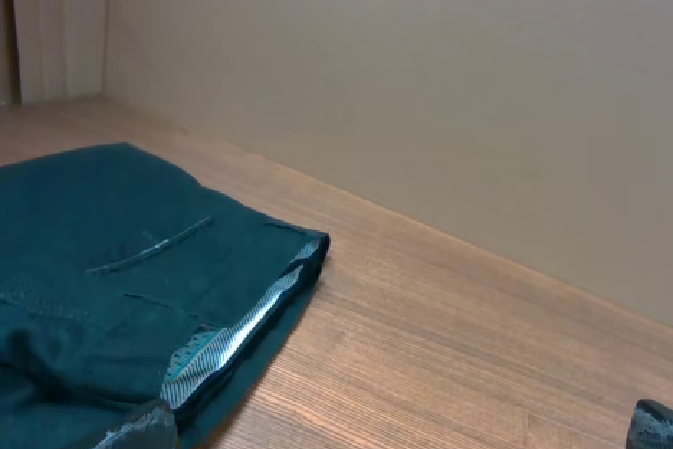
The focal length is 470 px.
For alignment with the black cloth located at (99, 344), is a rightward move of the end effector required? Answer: no
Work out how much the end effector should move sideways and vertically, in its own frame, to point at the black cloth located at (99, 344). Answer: 6.1 inches to the left and 2.7 inches down
